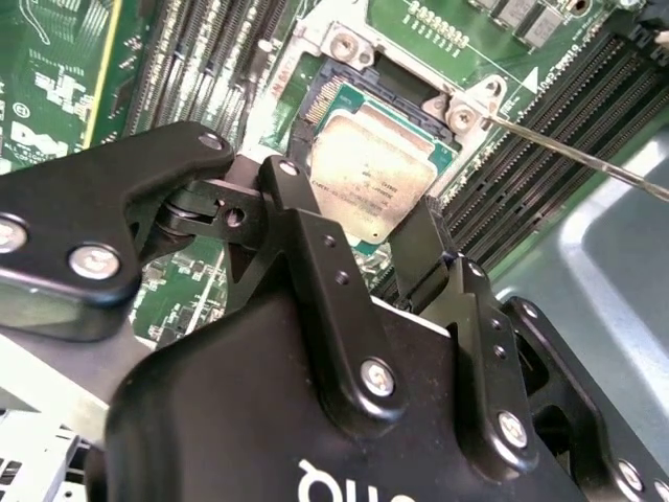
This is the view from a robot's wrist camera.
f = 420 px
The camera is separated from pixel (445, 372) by 9 centimetres.
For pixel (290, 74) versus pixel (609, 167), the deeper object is pixel (290, 74).
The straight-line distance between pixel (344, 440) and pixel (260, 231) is 7 centimetres.
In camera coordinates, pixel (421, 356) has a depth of 9 centimetres.
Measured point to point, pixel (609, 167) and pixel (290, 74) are 10 centimetres apart.
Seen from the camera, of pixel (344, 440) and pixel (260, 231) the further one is pixel (260, 231).
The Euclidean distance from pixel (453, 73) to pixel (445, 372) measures 10 centimetres.
